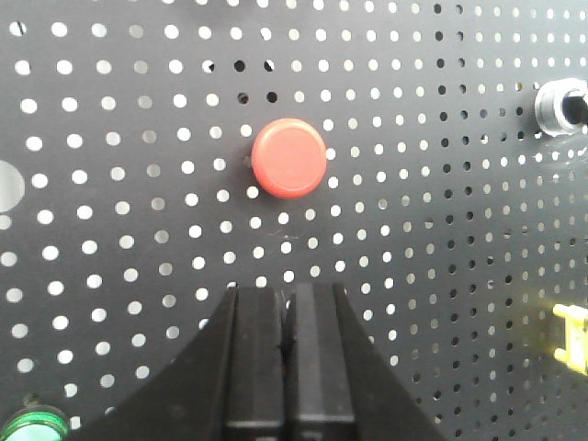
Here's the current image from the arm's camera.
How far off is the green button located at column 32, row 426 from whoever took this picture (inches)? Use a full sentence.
From the viewpoint of this photo, the green button located at column 32, row 426 is 7.9 in away.

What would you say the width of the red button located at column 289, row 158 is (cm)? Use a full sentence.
The estimated width of the red button located at column 289, row 158 is 3.8 cm.

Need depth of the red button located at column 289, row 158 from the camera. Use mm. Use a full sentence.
Seen from the camera, the red button located at column 289, row 158 lies at a depth of 225 mm.

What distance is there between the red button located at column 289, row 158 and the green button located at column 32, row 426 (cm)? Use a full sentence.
The red button located at column 289, row 158 and the green button located at column 32, row 426 are 16.8 cm apart.

